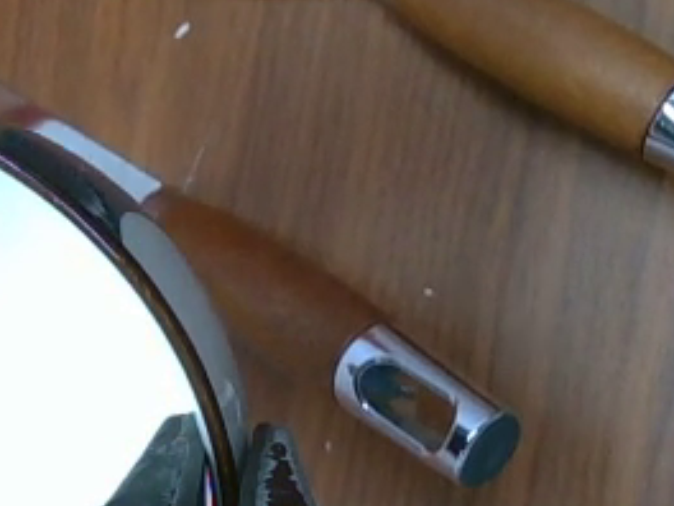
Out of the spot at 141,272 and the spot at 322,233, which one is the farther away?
The spot at 322,233 is the farther one.
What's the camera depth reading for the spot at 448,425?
I'd estimate 18.9 cm.
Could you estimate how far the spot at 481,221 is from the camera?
Estimated at 26.0 cm.
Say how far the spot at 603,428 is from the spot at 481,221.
They're about 6.0 cm apart.
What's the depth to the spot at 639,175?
Estimated at 24.9 cm.
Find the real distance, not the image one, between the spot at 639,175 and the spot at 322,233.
roughly 8.3 cm
